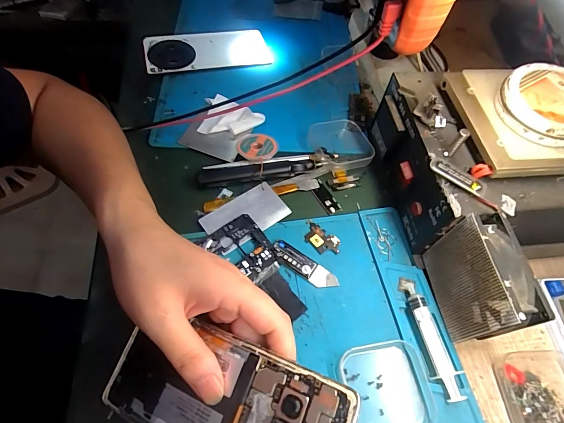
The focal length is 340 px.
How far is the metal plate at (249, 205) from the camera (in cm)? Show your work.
Edge pixels: (207, 234), (274, 191)
Physical size parallel to the image plane ≈ 7.8 cm
Size in pixels = √((274 − 207)² + (234 − 191)²) = 80 px
Distance = focal length × physical size / size in pixels = 340 × 7.8 / 80 = 33.1 cm
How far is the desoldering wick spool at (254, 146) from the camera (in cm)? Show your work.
Edge pixels: (236, 148), (278, 148)
Physical size parallel to the image plane ≈ 4.5 cm
Size in pixels = 278 − 236 = 42 px
Distance = focal length × physical size / size in pixels = 340 × 4.5 / 42 = 36.4 cm
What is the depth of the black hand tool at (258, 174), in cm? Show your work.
Edge pixels: (195, 179), (321, 166)
Physical size parallel to the image plane ≈ 13.3 cm
Size in pixels = √((321 − 195)² + (179 − 166)²) = 127 px
Distance = focal length × physical size / size in pixels = 340 × 13.3 / 127 = 35.6 cm
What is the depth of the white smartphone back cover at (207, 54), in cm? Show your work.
Edge pixels: (144, 56), (267, 45)
Physical size parallel to the image plane ≈ 16.5 cm
Size in pixels = √((267 − 144)² + (56 − 45)²) = 123 px
Distance = focal length × physical size / size in pixels = 340 × 16.5 / 123 = 45.6 cm
